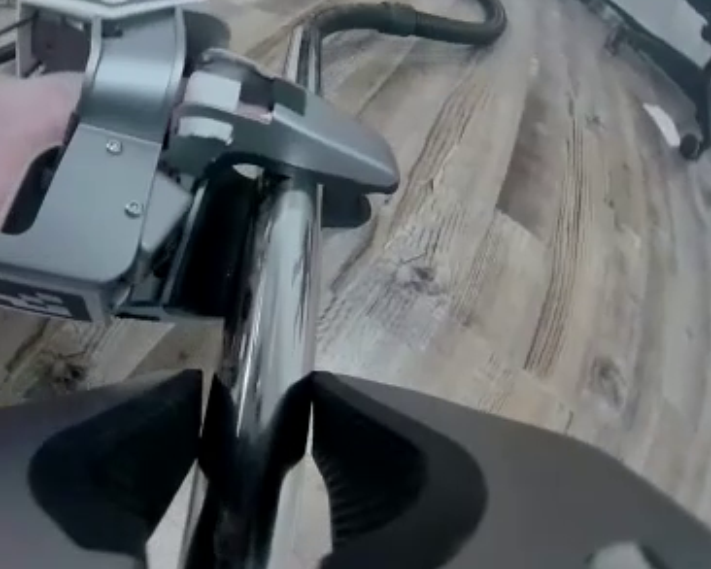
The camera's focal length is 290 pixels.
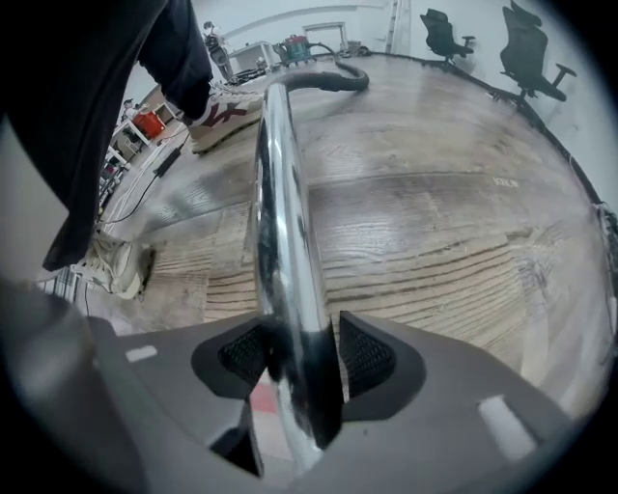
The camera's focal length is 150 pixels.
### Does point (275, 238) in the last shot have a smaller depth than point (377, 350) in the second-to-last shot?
Yes

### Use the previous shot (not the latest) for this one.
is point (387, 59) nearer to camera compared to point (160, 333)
No

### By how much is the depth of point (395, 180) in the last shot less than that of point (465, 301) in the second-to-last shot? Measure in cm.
16.0cm

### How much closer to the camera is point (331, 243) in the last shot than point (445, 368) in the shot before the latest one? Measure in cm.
14.9cm

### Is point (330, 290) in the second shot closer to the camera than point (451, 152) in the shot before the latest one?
Yes

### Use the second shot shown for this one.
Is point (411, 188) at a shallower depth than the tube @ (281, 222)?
No

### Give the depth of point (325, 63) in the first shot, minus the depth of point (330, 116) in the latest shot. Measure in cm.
12.2cm

